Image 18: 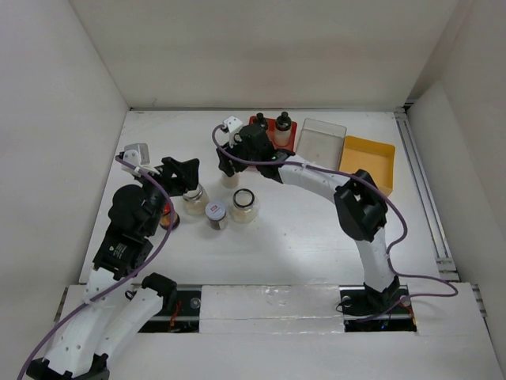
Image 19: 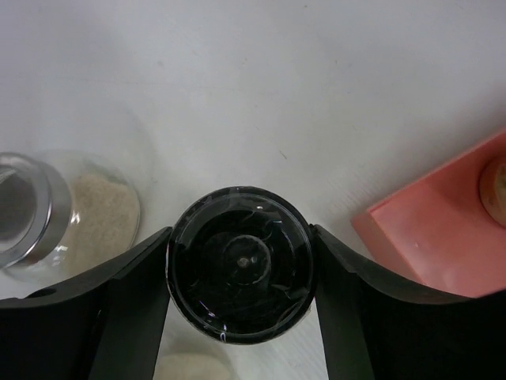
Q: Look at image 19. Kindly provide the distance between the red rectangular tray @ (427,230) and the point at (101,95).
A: ~12.5in
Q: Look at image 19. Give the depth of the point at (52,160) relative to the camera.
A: ~11.7in
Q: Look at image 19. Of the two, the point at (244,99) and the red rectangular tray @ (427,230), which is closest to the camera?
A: the red rectangular tray @ (427,230)
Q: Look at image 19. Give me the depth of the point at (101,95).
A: ~11.9in
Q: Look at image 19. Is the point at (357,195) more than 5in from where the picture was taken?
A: yes
